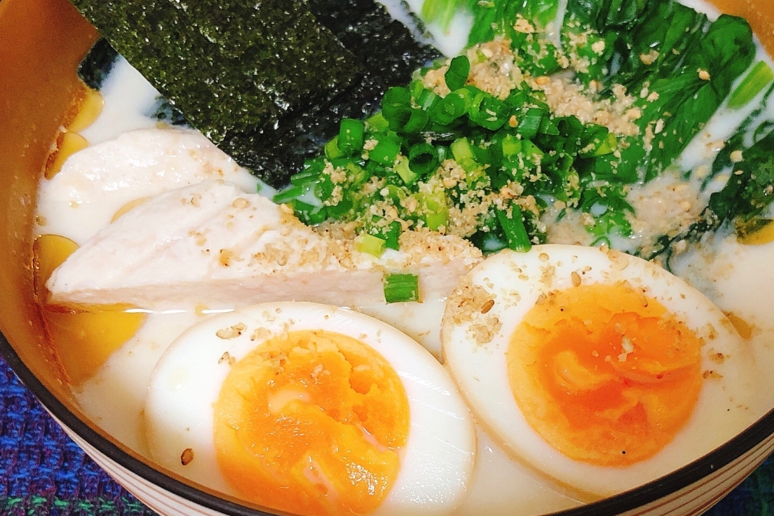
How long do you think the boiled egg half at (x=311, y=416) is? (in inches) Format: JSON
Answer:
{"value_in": 2.5}
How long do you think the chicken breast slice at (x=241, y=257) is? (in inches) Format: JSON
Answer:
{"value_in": 3.2}
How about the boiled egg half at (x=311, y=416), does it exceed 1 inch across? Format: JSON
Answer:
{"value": true}
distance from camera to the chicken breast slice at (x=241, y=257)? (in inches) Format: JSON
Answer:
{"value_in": 8.9}
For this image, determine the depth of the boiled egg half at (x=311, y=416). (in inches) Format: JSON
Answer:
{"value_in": 8.5}
